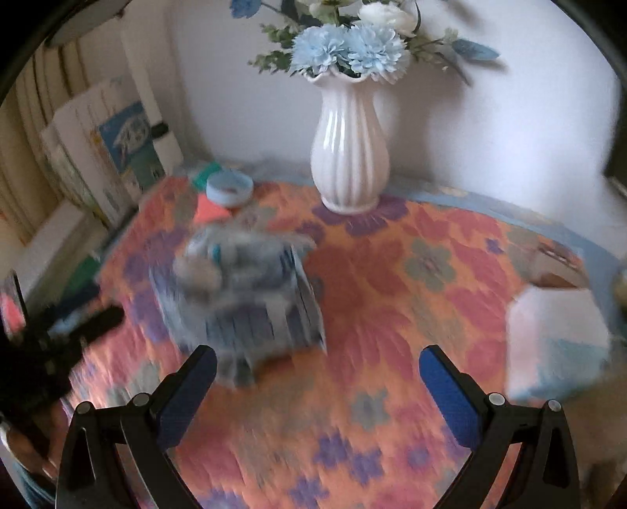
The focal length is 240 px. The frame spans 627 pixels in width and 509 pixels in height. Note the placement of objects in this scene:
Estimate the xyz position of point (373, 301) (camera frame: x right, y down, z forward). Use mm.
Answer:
(51, 21, 215)

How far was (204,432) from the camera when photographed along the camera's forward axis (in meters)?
0.154

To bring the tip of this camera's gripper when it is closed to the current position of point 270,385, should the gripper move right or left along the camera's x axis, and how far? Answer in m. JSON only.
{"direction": "left", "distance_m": 0.038}

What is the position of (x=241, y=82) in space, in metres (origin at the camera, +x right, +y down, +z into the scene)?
(-0.120, -0.315, 0.279)

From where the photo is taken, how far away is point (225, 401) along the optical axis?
171mm

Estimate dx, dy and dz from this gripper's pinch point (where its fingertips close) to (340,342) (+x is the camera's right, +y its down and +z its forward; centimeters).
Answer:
(1.9, 1.7, 6.5)

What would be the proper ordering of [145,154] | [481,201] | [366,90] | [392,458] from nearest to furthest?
[392,458]
[366,90]
[481,201]
[145,154]

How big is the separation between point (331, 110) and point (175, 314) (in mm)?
232

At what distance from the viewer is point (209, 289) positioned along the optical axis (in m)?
0.149

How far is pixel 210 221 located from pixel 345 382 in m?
0.267

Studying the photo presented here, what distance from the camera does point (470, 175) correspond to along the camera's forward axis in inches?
11.60

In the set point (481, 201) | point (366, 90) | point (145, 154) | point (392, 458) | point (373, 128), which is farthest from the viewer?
point (145, 154)

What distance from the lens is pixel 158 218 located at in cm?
32.7

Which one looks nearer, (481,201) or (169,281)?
(169,281)

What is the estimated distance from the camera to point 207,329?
0.509ft

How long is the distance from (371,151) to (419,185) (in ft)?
0.446

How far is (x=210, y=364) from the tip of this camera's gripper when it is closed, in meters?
0.059

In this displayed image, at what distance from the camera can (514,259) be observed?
221mm

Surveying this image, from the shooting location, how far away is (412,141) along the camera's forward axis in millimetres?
293

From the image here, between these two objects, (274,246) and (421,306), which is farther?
(421,306)

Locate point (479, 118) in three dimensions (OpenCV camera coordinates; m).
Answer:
(0.223, -0.219, 0.220)

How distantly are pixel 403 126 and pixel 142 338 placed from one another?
1.407ft

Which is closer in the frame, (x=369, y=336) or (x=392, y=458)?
(x=392, y=458)

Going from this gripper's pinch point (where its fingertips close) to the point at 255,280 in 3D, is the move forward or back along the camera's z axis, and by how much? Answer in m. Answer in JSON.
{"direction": "forward", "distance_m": 0.027}

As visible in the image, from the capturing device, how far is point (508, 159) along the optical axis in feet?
0.793

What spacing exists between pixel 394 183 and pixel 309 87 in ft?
0.628

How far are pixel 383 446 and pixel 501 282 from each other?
0.676 feet
